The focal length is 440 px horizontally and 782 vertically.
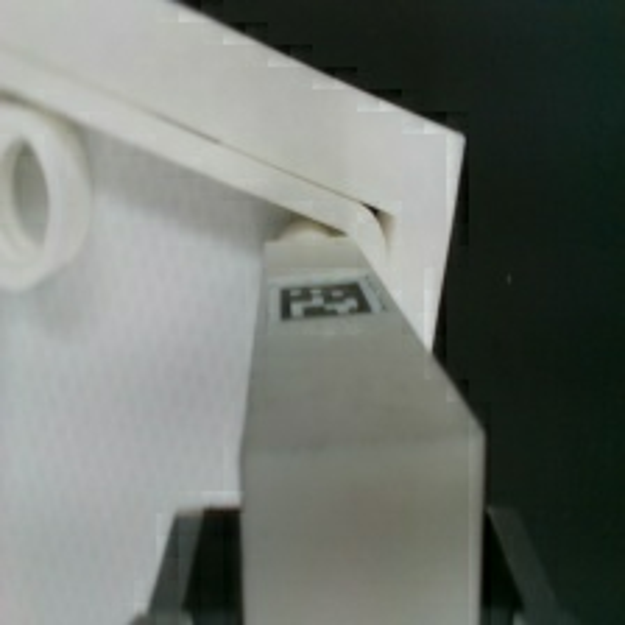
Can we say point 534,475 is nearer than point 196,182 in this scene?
No

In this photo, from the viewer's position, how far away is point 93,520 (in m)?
0.187

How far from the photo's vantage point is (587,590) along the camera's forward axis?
0.211 metres

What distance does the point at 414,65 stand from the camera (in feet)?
0.580

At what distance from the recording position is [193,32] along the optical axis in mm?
144

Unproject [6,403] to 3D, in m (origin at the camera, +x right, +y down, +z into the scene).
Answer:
(-0.125, 0.022, 0.178)

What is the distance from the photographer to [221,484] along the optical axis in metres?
0.189

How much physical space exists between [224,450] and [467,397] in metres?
0.106

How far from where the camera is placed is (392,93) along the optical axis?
0.583 ft

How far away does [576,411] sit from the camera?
0.199m

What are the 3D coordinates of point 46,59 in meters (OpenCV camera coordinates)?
(-0.089, -0.046, 0.145)

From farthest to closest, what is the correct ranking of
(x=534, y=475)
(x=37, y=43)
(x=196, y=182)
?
1. (x=534, y=475)
2. (x=196, y=182)
3. (x=37, y=43)

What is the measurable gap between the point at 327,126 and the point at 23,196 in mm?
116

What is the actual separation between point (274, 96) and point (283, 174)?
0.015 metres

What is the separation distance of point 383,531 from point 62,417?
0.165 meters

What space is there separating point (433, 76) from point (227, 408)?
11.4cm

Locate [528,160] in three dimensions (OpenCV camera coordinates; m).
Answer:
(0.088, -0.034, 0.184)

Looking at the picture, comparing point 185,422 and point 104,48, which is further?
point 185,422

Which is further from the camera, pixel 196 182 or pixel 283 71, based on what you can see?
pixel 196 182

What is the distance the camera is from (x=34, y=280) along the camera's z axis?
15.0 cm

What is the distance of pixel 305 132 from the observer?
0.151 meters

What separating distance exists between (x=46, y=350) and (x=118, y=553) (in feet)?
0.185

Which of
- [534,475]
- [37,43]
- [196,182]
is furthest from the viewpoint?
[534,475]
